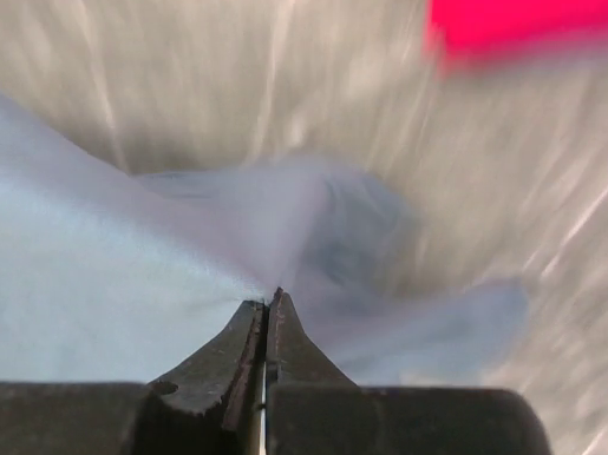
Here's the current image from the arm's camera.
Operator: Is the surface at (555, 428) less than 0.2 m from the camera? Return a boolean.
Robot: false
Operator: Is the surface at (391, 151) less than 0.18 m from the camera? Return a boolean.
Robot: false
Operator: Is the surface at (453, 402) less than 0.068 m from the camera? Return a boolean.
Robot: true
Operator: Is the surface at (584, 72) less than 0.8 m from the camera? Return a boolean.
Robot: true
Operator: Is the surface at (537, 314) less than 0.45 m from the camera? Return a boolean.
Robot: true
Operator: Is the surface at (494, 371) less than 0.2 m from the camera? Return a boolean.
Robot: false
